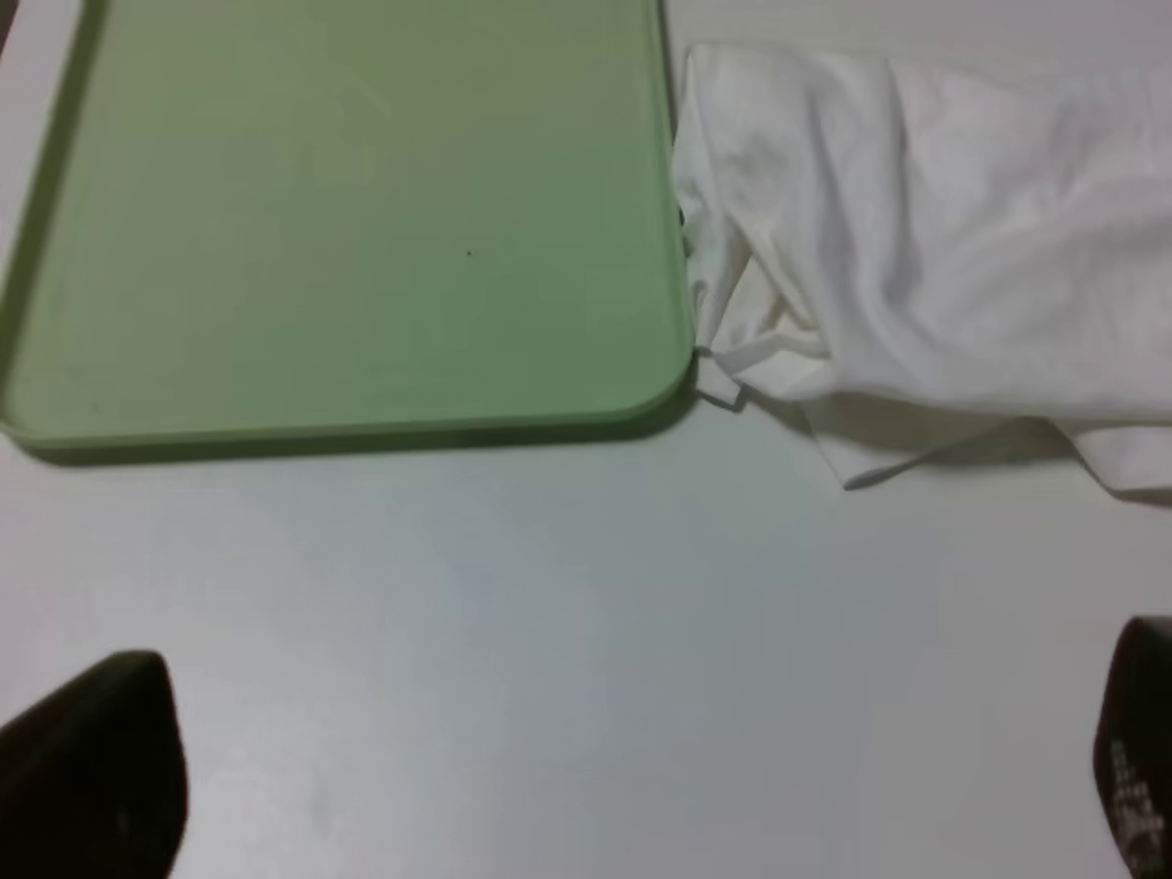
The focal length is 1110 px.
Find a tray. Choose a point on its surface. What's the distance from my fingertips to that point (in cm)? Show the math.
Where the fingertips would meet: at (626, 717), depth ≈ 12.4 cm
Tray: at (339, 218), depth ≈ 41.2 cm
Ahead = object depth − fingertip depth = 41.2 − 12.4 = 28.8 cm
Right of the fingertips ≈ -9.8 cm
Down from the fingertips ≈ -11.4 cm
Distance = √(ahead² + right² + down²) = √(28.8² + (-9.8)² + (-11.4)²) = 32.5 cm
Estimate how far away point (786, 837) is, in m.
0.31
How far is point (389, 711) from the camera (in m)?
0.32
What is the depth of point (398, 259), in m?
0.40
